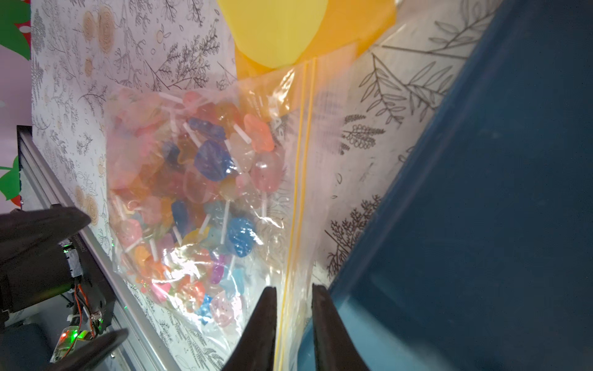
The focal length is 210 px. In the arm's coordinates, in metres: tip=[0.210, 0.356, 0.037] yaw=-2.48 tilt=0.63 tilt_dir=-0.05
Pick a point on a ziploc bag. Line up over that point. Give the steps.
Ziploc bag: pixel (219, 169)
Spot straight below the gripper: (316, 274)
Error right in the image ≈ -0.059 m
Error up in the image ≈ 0.055 m
Image right, in the arm's axes = (cos(yaw), sin(yaw)) = (cos(-2.48), sin(-2.48)) = (-0.789, -0.614)
Image up, in the arm's axes = (-sin(yaw), cos(yaw)) = (0.614, -0.789)
Move = error right × image right + error up × image up = -0.059 × (-0.789, -0.614) + 0.055 × (0.614, -0.789) = (0.080, -0.007) m
Target = tip + move = (0.210, 0.356) + (0.080, -0.007) = (0.290, 0.349) m
Length of the move = √(0.080² + (-0.007)²) = 0.080 m
Lined up before the move (within 0.02 m)? 0.080 ≥ 0.02, so no
